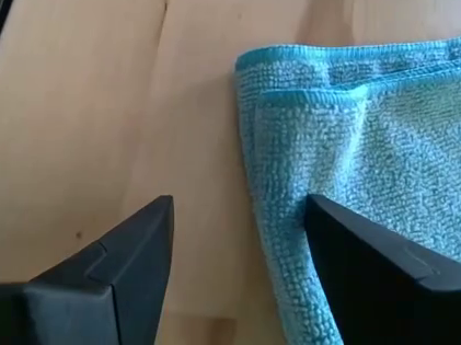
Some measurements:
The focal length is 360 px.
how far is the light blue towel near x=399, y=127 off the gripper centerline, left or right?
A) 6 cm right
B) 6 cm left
A
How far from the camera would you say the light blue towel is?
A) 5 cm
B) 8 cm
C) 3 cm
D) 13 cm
D
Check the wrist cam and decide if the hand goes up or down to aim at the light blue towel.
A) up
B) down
A
